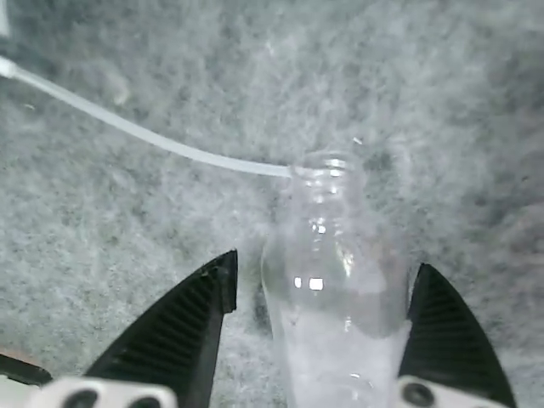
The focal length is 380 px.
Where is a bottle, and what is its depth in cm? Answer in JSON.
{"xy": [335, 272], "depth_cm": 12.4}
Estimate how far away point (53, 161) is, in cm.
12.6
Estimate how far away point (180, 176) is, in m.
0.125
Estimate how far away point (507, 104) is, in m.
0.107
